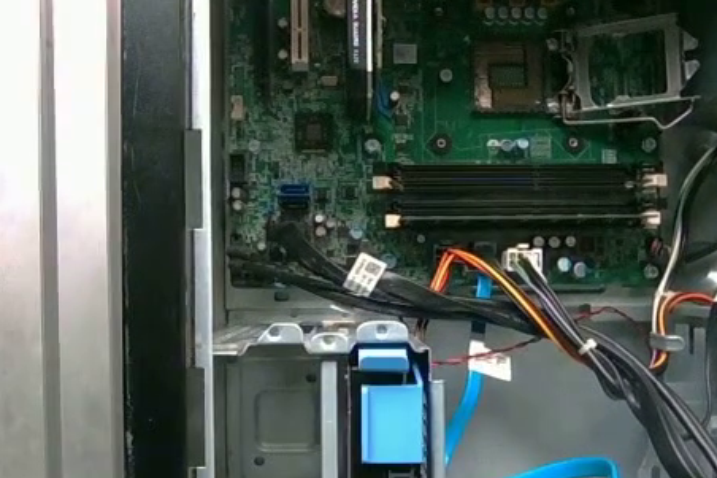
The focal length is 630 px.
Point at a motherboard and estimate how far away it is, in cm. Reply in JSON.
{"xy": [462, 67], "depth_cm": 35.6}
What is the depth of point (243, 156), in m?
0.345
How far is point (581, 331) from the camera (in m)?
0.304
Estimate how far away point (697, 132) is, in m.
0.365
